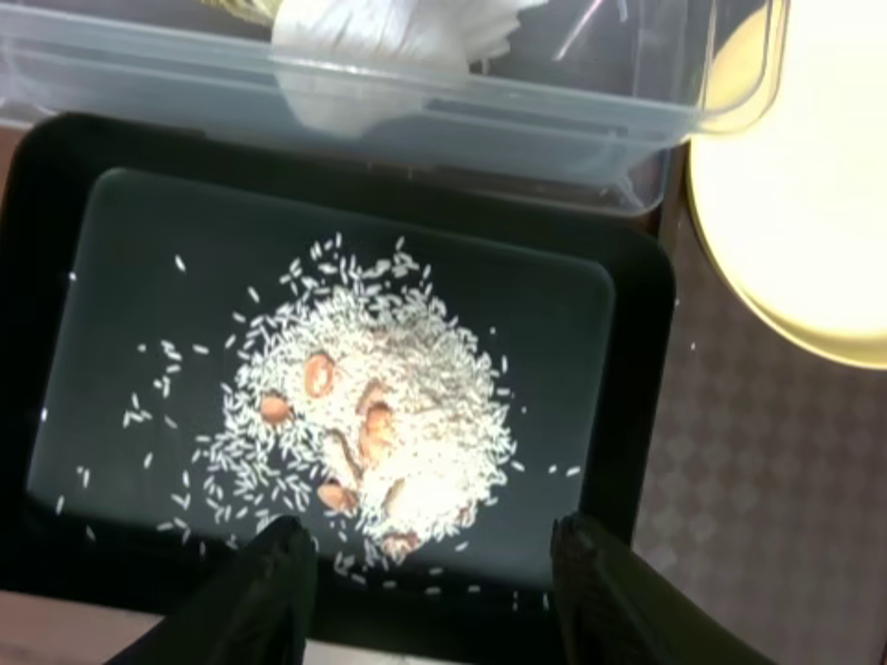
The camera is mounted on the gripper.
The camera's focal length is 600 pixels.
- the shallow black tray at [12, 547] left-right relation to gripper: Left
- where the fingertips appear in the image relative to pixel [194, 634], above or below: Above
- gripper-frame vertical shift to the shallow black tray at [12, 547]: 4.7 in down
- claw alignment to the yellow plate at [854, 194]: 8.3 in to the right / 0.2 in up
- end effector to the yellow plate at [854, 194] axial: 8.7 in
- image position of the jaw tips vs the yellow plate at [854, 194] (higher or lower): Lower
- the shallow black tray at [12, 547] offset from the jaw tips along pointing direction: 4.5 in
